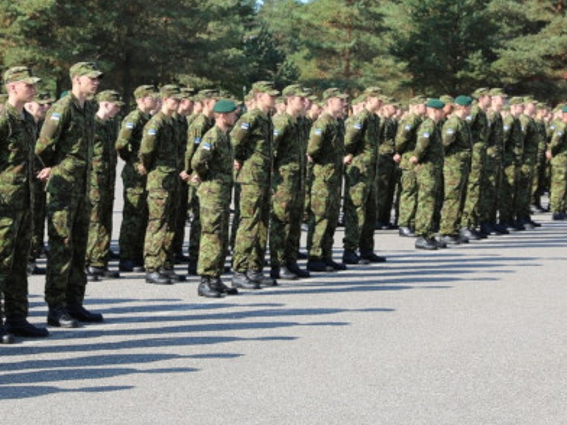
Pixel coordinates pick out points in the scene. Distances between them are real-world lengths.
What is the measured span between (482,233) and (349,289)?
663 centimetres

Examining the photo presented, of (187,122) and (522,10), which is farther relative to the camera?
(522,10)

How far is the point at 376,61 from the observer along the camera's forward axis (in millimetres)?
55660

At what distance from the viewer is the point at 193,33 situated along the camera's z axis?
47.3 m

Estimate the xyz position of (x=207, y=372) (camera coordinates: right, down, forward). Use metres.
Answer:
(-0.50, 1.04, 8.19)

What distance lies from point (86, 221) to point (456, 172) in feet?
28.3

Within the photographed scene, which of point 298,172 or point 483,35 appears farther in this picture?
point 483,35

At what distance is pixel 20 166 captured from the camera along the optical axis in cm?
906

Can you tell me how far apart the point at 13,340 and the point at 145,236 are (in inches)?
186

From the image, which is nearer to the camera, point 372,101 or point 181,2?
point 372,101

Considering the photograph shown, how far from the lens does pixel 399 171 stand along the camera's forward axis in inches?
754

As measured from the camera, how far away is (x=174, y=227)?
42.5ft

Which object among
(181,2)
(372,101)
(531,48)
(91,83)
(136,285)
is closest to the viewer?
(91,83)

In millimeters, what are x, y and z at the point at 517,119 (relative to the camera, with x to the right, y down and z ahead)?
(3819, -1535, 20425)

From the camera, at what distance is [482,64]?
55.7 m

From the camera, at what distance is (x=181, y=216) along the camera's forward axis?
13.4 metres

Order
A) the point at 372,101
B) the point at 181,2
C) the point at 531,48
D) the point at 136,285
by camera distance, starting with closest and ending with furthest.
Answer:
1. the point at 136,285
2. the point at 372,101
3. the point at 181,2
4. the point at 531,48

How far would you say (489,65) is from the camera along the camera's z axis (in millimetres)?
55851

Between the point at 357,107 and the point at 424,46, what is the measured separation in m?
40.4

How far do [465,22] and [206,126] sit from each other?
43880 mm

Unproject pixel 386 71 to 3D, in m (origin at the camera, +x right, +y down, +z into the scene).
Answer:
(4.66, -6.36, 55.78)

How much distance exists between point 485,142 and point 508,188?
1.82 meters

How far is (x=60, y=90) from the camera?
3837 centimetres
